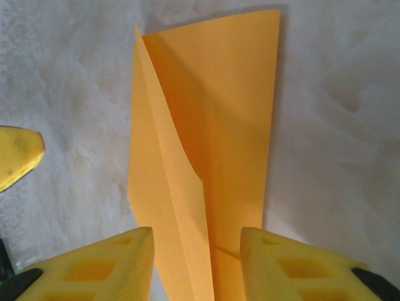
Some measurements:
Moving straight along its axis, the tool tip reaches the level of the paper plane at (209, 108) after 46 millimeters.
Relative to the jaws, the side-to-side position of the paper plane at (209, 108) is 6 millimeters right.
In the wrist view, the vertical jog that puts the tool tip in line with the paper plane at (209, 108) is 32 millimeters up.
